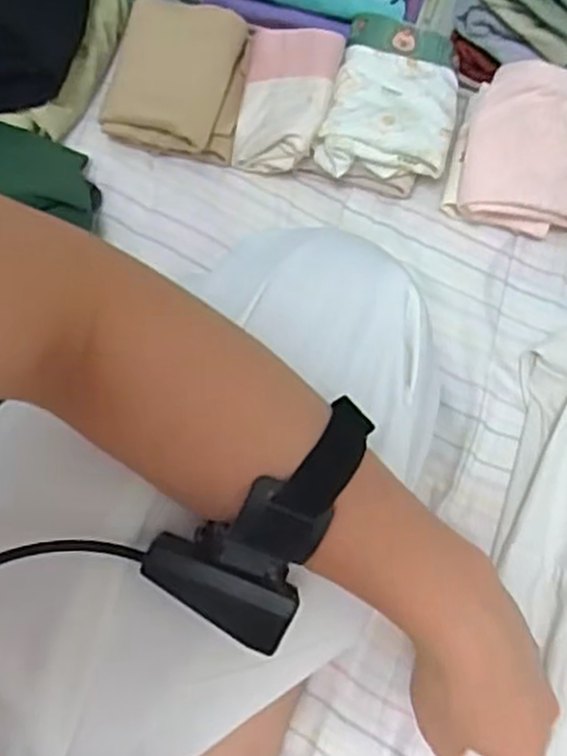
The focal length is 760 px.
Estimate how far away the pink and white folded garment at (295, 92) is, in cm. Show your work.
Endpoints: (300, 28), (275, 174)
Physical size ≈ 10.6 cm
Size in the image = √((300 − 275)² + (174 − 28)²) = 148 px
Depth = focal length × physical size ÷ size in the image = 760 × 10.6 ÷ 148 = 54.4 cm
